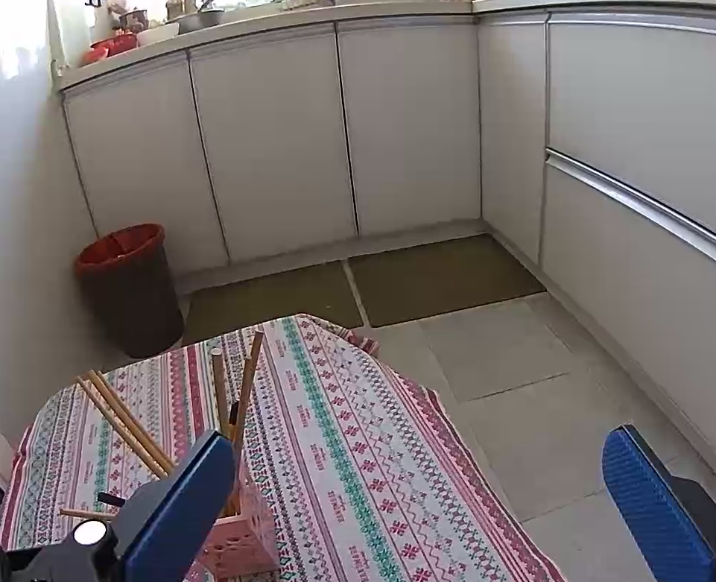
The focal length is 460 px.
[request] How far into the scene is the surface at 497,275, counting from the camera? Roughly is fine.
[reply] 1.26 m.
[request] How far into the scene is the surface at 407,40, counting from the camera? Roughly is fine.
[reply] 1.12 m.
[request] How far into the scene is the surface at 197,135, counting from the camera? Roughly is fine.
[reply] 1.16 m.
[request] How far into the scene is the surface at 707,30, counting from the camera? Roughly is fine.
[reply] 0.41 m.
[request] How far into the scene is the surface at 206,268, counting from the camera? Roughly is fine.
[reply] 1.36 m.
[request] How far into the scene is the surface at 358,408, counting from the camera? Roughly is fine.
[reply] 0.54 m.
